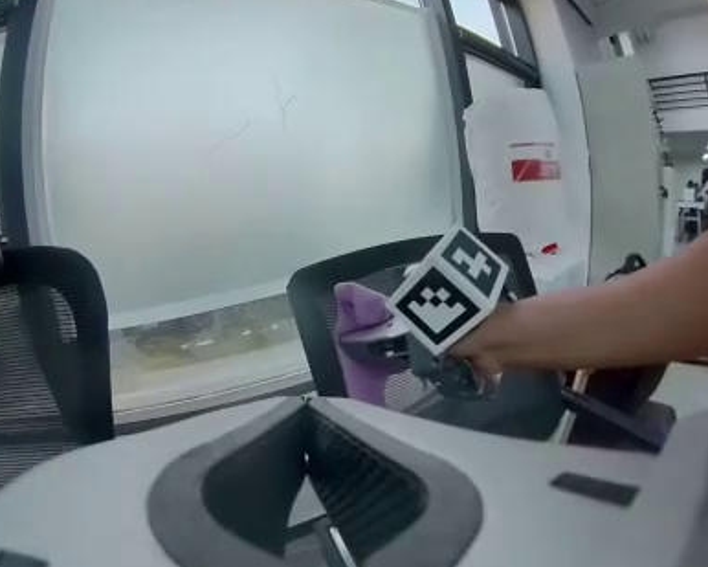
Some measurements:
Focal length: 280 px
How far into the scene is the cloth, counting from the camera? Not visible? Then just say "null". Answer: Around 33.2 cm.
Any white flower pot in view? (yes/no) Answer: No.
